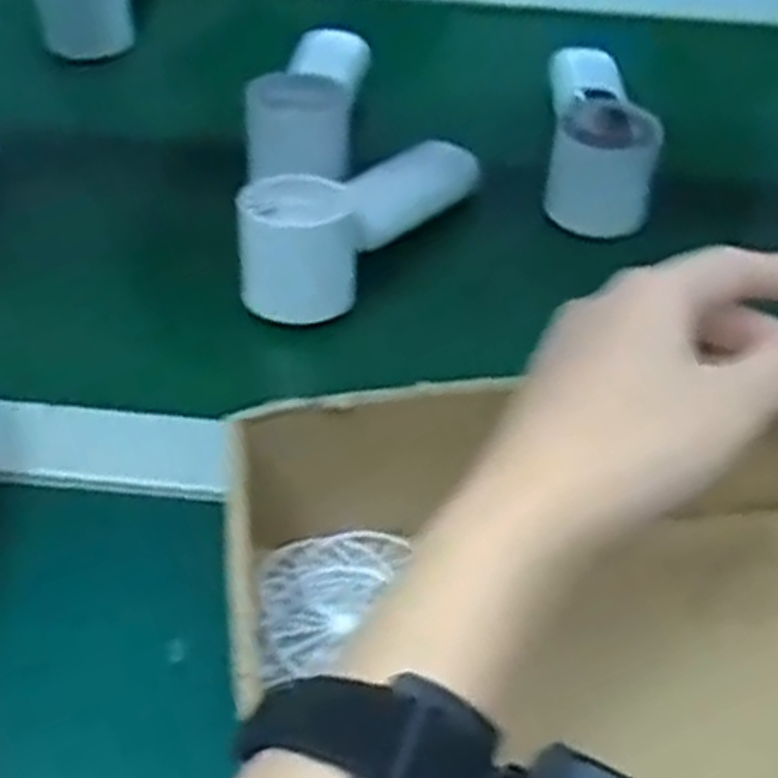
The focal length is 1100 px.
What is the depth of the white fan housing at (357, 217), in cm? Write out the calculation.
Edges: (237, 235), (480, 178)
Actual span ≈ 12.7 cm
Span in pixels = √((480 − 237)² + (235 − 178)²) = 250 px
Distance = focal length × actual span / span in pixels = 1100 × 12.7 / 250 = 55.9 cm
